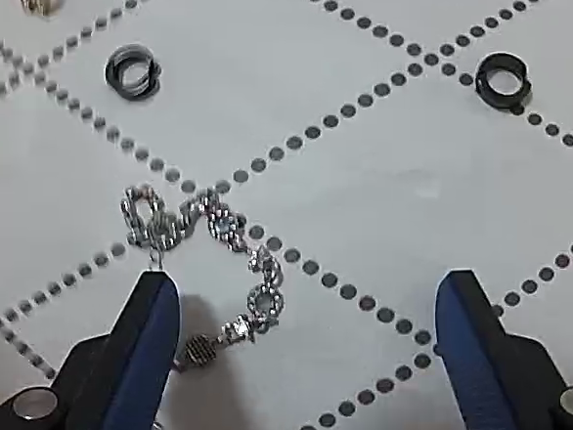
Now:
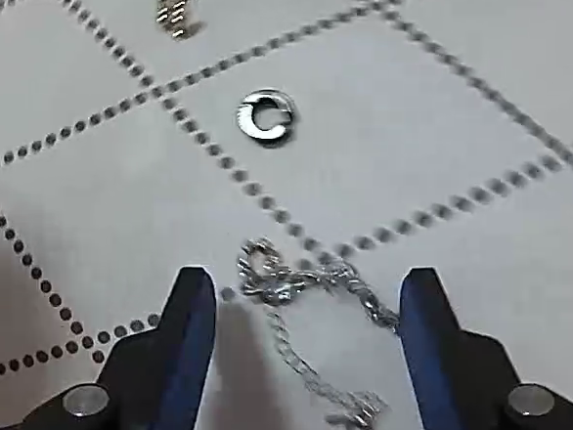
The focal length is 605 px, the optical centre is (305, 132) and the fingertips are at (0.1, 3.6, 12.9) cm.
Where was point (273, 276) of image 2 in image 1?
[158, 223]
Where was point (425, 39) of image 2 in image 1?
out of view
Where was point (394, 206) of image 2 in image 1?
[267, 136]
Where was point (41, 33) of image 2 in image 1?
out of view
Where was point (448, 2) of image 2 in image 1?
out of view
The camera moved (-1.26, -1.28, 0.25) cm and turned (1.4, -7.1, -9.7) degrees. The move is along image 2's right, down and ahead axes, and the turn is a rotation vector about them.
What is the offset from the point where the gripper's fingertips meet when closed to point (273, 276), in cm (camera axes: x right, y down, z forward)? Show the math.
Same point in image 1: (158, 223)
Lens distortion: small
Without the rotation = (158, 223) rotated by (-1.4, 7.1, 9.7) degrees = (221, 216)
Disparity in y = 216 − 276 = -60 px
Pixels from centre = 216 − 132 = 84 px
Depth = (focal length × move down − pixels from centre × move ahead) ÷ disparity = (605 × (-1.28) − 84 × 0.25) ÷ (-60) = (-774.4 − 21) ÷ (-60) = -795.4 ÷ (-60) = 13.3 cm
Right of the camera = (x − centre x) × depth ÷ focal length = (273 − 305) × 13.3 ÷ 605 = -0.7 cm
Down from the camera = (y − centre y) × depth ÷ focal length = (276 − 132) × 13.3 ÷ 605 = 3.2 cm
Offset = (right, down, depth) − fingertips = (-0.7, 3.2, 13.3) − (0.1, 3.6, 12.9) = (-0.8, -0.4, 0.4) cm
Between the fingers? yes
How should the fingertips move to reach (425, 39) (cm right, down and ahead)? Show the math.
Same point in image 1: out of view, so can't triangulate
Depth by eye ≈ 15.2 cm
Right of the camera = (x − centre x) × depth ÷ focal length = (425 − 305) × 15.2 ÷ 605 = 3.0 cm
Down from the camera = (y − centre y) × depth ÷ focal length = (39 − 132) × 15.2 ÷ 605 = -2.3 cm
Offset = (right, down, depth) − fingertips = (3.0, -2.3, 15.2) − (0.1, 3.6, 12.9) = (2.9, -5.9, 2.3) cm
Between the fingers? no
